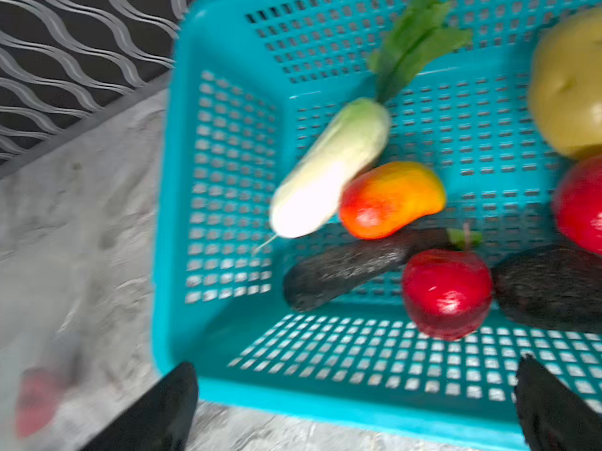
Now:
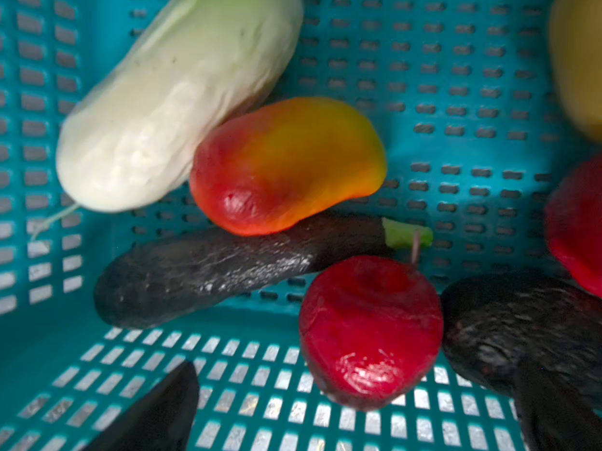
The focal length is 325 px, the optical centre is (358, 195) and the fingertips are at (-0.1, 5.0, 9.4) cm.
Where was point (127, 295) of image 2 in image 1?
[303, 280]
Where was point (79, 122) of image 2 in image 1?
[285, 188]
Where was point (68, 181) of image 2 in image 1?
[275, 220]
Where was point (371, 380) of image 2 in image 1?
[448, 304]
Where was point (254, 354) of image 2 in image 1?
[373, 325]
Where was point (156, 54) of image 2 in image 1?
[323, 150]
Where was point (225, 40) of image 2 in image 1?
[355, 139]
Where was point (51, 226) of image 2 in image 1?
[260, 250]
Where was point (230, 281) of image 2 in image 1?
[359, 268]
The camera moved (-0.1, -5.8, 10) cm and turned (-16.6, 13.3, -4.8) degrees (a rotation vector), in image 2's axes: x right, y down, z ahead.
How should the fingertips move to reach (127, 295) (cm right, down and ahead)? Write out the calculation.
Same point in image 1: (303, 280)
Lens distortion: small
Corrected for the turn = (303, 280) rotated by (16.6, -13.3, 4.8) degrees = (220, 178)
Shift in y = 178 - 295 = -117 px
Pixels from centre = 178 - 195 = -17 px
Depth = (focal length · move down - pixels from centre · move ahead) / shift = (325 · (-5.8) - (-17) · 10) / (-117) = (-1885 - (-170)) / (-117) = -1715 / (-117) = 14.7 cm
Right of the camera ≈ -10.5 cm
Down from the camera ≈ 4.2 cm
From the fingertips = (right, down, depth) - fingertips = (-10.5, 4.2, 14.7) - (-0.1, 5.0, 9.4) = (-10.4, -0.8, 5.3) cm
Would the fingertips close on that exact spot? no
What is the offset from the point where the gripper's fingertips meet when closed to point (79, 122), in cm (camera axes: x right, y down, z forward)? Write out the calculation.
Same point in image 1: (285, 188)
Lens distortion: small
Corrected for the turn = (285, 188) rotated by (16.6, -13.3, 4.8) degrees = (198, 74)
Shift in x = 198 - 79 = 119 px
Pixels from centre = 198 - 358 = -160 px
Depth = (focal length · move right - pixels from centre · move ahead) / shift = (325 · (-0.1) - (-160) · 10) / 119 = (-32.5 - (-1600)) / 119 = 1567.5 / 119 = 13.2 cm
Right of the camera ≈ -11.3 cm
Down from the camera ≈ -2.8 cm
From the fingertips = (right, down, depth) - fingertips = (-11.3, -2.8, 13.2) - (-0.1, 5.0, 9.4) = (-11.2, -7.8, 3.8) cm
Would the fingertips close on that exact spot? no
